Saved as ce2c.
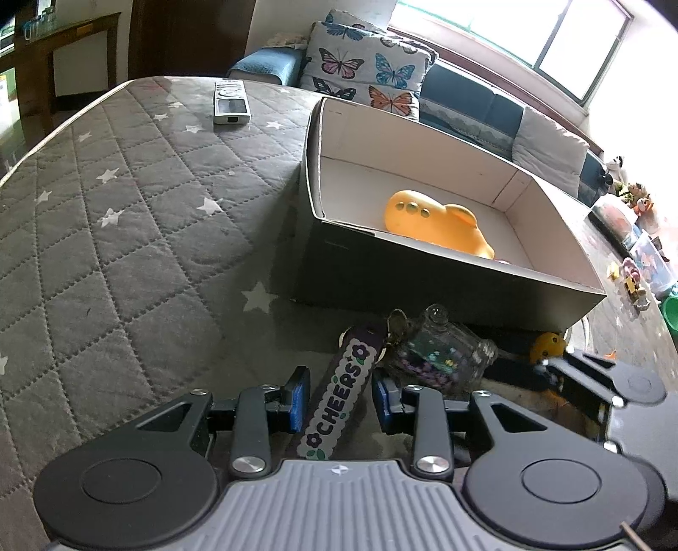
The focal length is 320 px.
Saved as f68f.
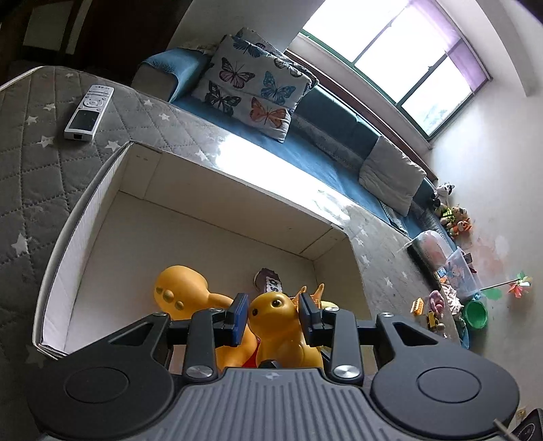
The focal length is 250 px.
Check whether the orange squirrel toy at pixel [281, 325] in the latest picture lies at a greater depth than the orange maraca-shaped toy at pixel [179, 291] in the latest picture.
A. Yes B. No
B

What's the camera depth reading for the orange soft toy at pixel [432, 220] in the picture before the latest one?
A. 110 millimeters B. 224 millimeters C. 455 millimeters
B

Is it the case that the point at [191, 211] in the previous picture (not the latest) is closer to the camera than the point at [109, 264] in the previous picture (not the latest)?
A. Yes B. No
B

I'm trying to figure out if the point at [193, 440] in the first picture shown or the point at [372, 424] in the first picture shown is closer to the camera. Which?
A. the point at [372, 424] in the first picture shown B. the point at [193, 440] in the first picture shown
B

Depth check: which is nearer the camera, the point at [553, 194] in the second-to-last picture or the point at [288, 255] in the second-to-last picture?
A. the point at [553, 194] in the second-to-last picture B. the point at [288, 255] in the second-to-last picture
B

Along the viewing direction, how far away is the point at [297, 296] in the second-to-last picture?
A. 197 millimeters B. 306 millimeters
A

